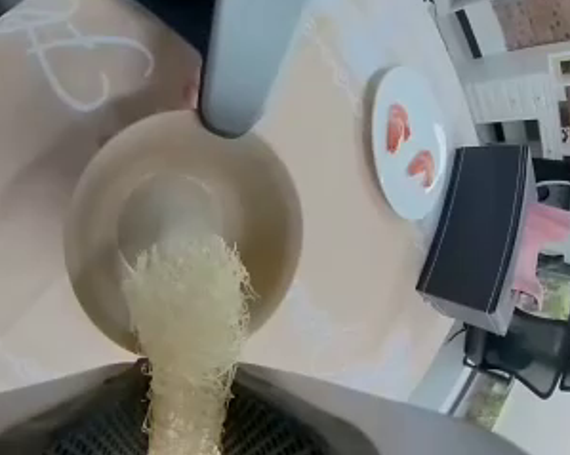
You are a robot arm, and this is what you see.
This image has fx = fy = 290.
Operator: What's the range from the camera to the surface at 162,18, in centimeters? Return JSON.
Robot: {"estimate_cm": 11.7}
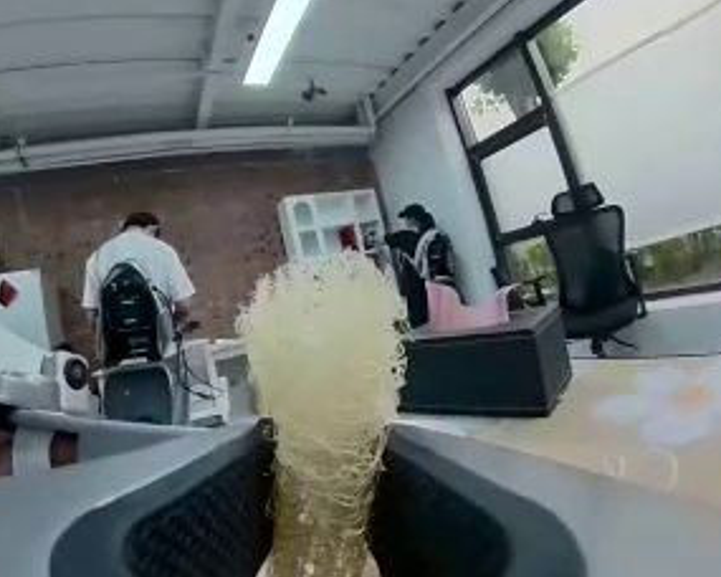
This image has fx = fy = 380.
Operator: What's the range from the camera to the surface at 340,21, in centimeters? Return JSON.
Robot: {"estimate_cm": 243.0}
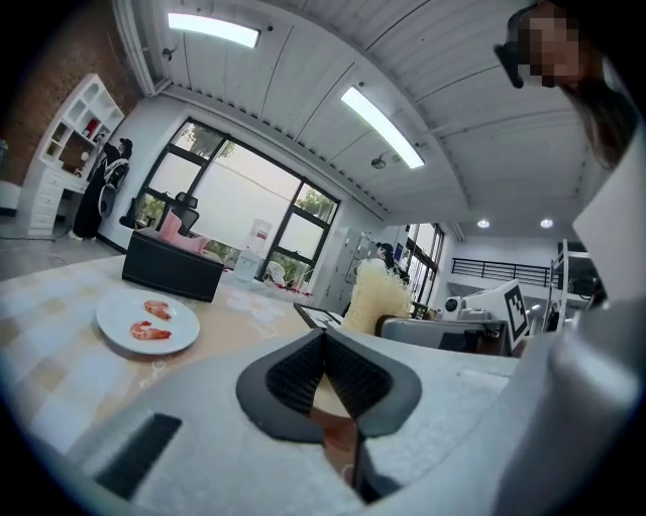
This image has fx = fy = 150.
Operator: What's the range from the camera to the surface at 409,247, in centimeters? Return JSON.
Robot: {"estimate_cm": 391.2}
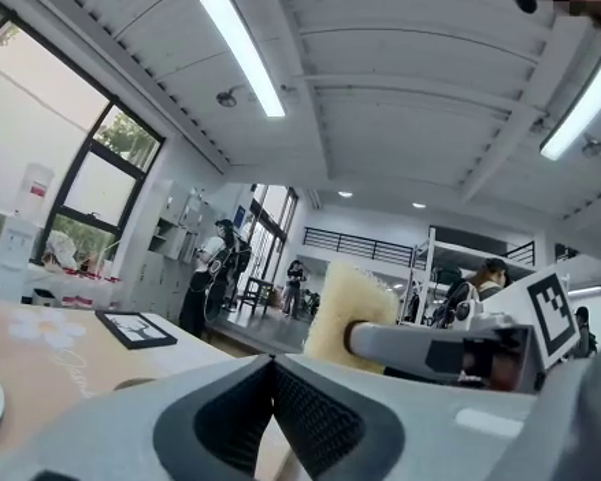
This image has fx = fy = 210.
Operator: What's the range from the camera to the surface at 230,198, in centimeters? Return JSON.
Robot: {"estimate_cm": 394.6}
